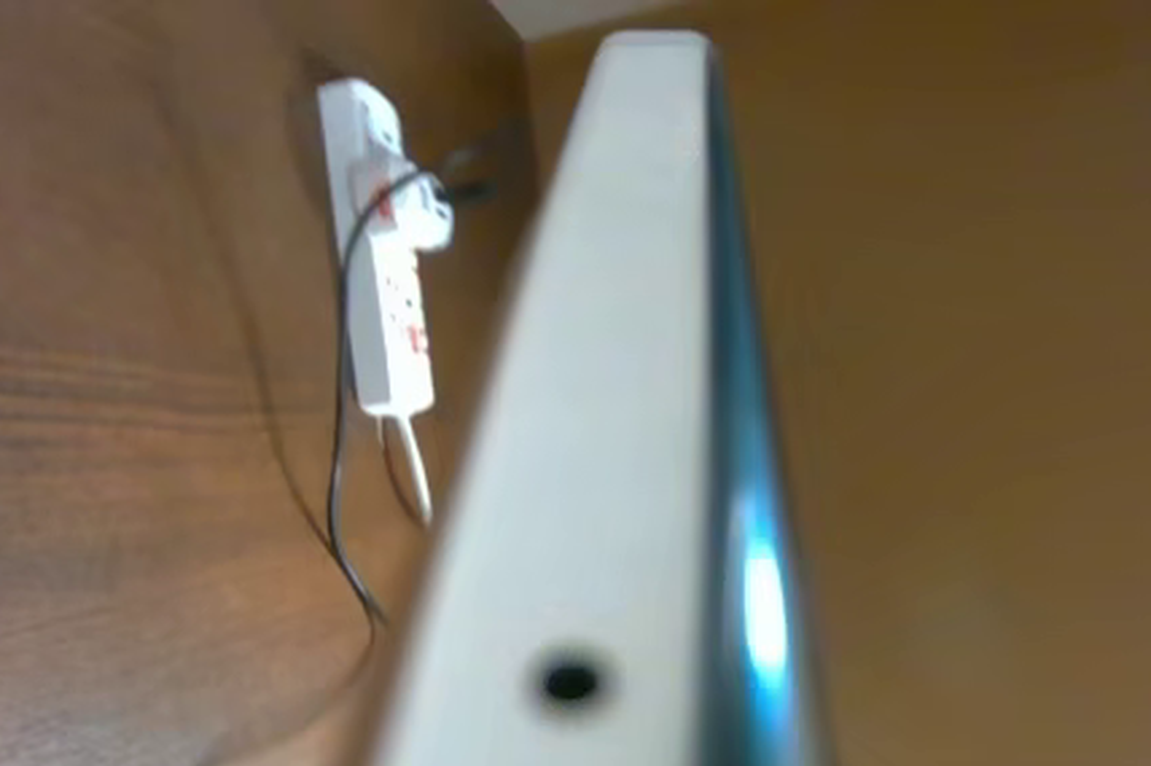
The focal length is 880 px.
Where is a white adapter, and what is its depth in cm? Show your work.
Position in the image: (410, 227)
Edges: (377, 93), (428, 520)
Size in the image = sqrt((428 - 377)**2 + (520 - 93)**2) = 430 px
True size ~ 28.2 cm
Distance from the camera = focal length * true size / size in the image = 880 * 28.2 / 430 = 57.7 cm
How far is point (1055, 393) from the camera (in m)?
0.81
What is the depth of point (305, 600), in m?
0.47
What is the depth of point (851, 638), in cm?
87.7
